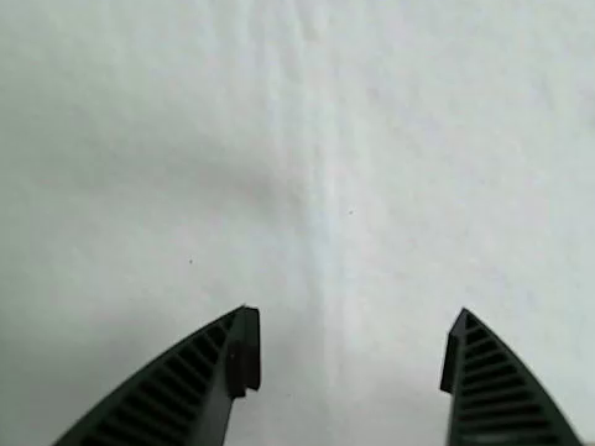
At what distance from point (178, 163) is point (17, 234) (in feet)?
0.190

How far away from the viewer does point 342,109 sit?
0.541ft

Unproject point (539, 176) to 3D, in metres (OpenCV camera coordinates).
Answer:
(0.073, -0.014, 0.172)

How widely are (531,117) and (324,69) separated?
6.2 cm

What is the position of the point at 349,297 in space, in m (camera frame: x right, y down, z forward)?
(0.017, 0.025, 0.186)

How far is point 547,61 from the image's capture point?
0.160 metres

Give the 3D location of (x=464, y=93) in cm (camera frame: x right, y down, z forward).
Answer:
(4.8, -3.7, 16.3)

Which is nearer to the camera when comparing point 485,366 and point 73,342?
point 485,366

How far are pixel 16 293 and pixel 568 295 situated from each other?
7.21 inches

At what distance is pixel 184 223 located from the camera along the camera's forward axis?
0.177m

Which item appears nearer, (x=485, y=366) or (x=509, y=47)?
(x=485, y=366)

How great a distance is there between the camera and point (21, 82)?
162 mm

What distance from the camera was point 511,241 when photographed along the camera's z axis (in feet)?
0.587

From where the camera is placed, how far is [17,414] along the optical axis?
201mm

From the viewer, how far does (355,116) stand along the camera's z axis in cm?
16.5

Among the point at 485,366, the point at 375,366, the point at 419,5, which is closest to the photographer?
the point at 485,366

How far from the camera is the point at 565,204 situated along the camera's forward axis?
0.573 feet

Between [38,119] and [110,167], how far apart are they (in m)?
0.024

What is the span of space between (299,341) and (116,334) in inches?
2.49

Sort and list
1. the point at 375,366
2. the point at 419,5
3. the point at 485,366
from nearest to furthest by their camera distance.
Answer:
1. the point at 485,366
2. the point at 419,5
3. the point at 375,366

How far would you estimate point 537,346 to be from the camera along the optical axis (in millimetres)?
193

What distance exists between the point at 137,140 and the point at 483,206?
0.107 m

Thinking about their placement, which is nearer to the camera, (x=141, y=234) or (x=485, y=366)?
(x=485, y=366)
